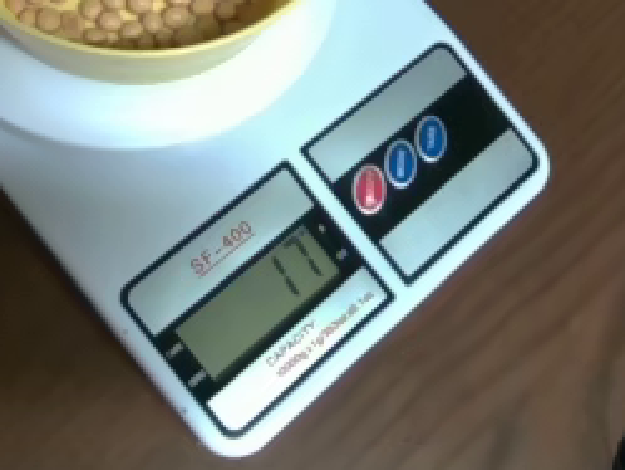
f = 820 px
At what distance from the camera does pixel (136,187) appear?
24.7cm
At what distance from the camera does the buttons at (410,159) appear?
27.2cm
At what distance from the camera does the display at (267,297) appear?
25.1cm
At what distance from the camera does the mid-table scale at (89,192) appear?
24.4cm
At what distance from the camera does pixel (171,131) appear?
24.3cm
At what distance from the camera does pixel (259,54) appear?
24.5cm
